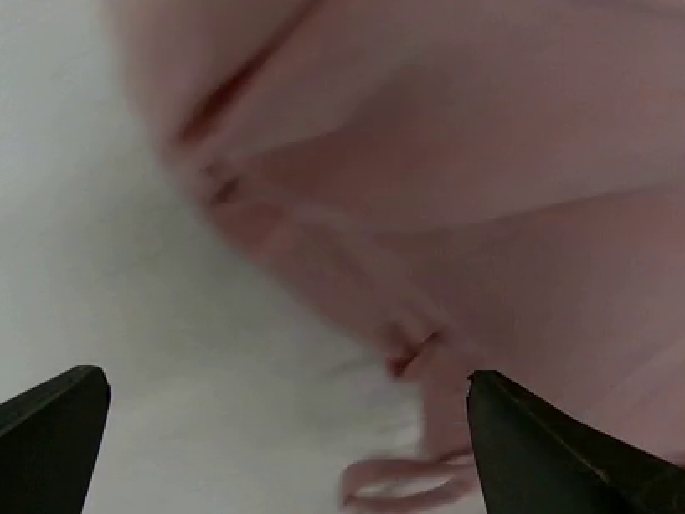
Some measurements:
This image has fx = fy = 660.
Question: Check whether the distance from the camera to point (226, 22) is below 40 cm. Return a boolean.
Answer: True

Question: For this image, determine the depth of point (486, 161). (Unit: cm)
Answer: Around 21.0 cm.

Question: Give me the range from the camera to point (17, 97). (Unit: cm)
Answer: Point (17, 97) sits about 18.8 cm away.

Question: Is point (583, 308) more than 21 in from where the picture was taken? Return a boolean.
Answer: False

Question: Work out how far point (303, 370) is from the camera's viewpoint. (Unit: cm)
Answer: Looks like 24.8 cm.

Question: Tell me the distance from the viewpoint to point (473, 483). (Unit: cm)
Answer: Looks like 28.7 cm.

